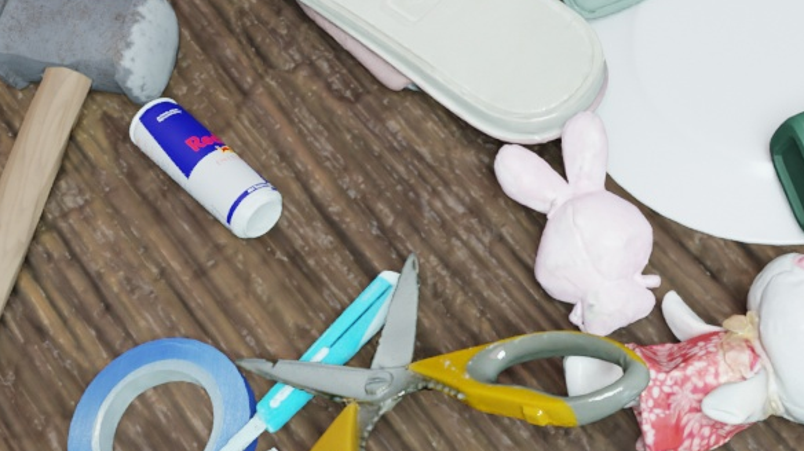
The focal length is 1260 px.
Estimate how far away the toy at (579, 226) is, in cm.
63.9
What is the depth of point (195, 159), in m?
0.670
